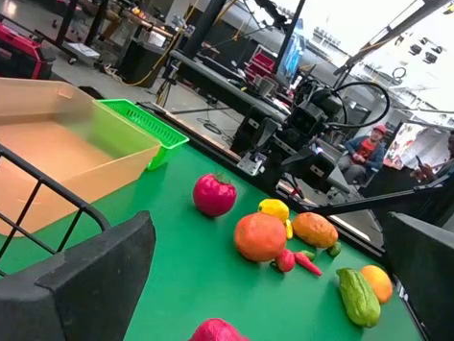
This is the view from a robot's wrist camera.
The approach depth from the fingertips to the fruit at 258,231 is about 29 cm.
